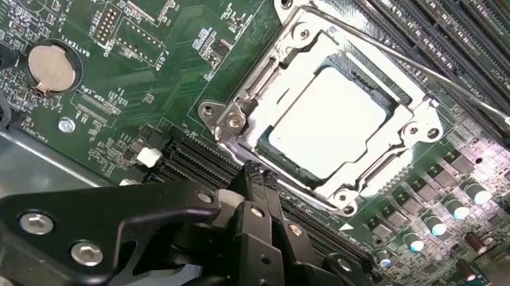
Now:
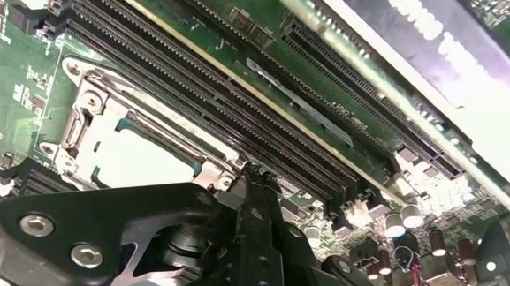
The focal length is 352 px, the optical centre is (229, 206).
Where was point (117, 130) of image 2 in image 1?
[316, 71]
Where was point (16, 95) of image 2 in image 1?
[197, 42]
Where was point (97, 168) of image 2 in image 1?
[271, 126]
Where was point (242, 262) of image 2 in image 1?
on the gripper
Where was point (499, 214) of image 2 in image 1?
out of view
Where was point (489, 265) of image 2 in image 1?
out of view
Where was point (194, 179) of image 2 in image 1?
[381, 127]
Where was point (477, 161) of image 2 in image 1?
out of view
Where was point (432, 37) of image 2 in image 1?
out of view
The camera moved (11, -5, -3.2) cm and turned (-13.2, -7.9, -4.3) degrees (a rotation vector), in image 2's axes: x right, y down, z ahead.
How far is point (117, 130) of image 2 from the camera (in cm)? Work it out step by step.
In image 1: (316, 71)
Lens distortion: small
Corrected for the turn = (316, 71) rotated by (13.2, 7.9, 4.3) degrees = (401, -33)
Disparity in x = 401 - 117 = 284 px
Pixels from centre = 401 - 229 = 172 px
Depth = (focal length · move right - pixels from centre · move ahead) / disparity = (352 · 11 - 172 · (-3.2)) / 284 = (3872 - (-550.4)) / 284 = 4422.4 / 284 = 15.6 cm
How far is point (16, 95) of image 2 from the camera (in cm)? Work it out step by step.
In image 1: (197, 42)
Lens distortion: small
Corrected for the turn = (197, 42) rotated by (13.2, 7.9, 4.3) degrees = (262, -71)
Disparity in x = 262 - 16 = 246 px
Pixels from centre = 262 - 229 = 33 px
Depth = (focal length · move right - pixels from centre · move ahead) / disparity = (352 · 11 - 33 · (-3.2)) / 246 = (3872 - (-105.6)) / 246 = 3977.6 / 246 = 16.2 cm
